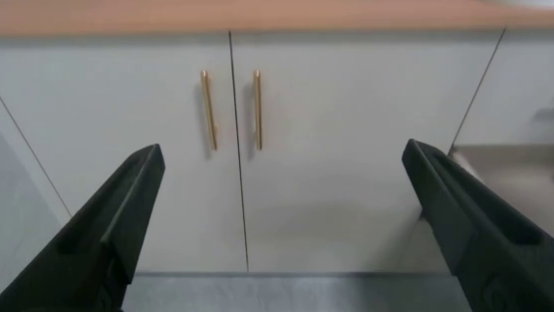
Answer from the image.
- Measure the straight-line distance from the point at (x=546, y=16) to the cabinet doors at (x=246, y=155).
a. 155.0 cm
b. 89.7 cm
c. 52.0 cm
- c.
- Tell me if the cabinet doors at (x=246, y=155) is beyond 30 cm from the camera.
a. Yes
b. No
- a.
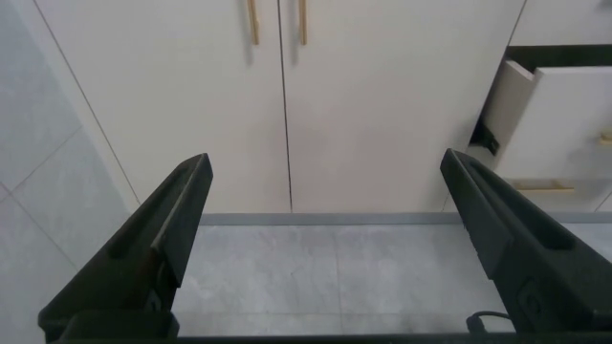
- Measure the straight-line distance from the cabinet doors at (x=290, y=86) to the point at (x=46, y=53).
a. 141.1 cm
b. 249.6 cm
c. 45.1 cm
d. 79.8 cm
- c.
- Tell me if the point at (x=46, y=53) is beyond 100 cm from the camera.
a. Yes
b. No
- b.
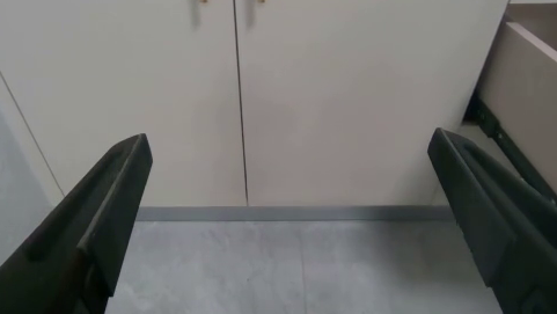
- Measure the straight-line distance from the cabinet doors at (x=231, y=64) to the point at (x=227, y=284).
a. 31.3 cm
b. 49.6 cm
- b.
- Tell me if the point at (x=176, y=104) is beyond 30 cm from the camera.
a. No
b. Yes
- b.
